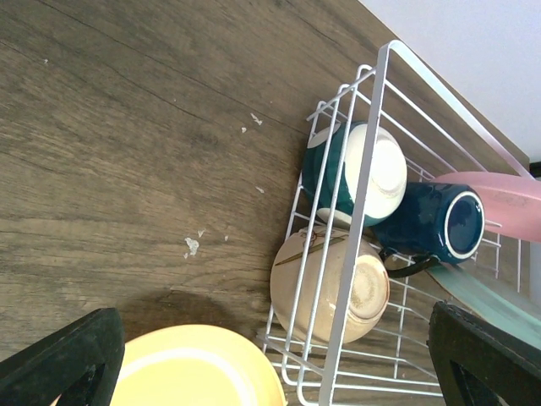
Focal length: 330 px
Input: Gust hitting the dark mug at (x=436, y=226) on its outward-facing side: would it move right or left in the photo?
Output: left
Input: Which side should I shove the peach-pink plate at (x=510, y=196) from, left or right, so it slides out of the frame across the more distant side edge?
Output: right
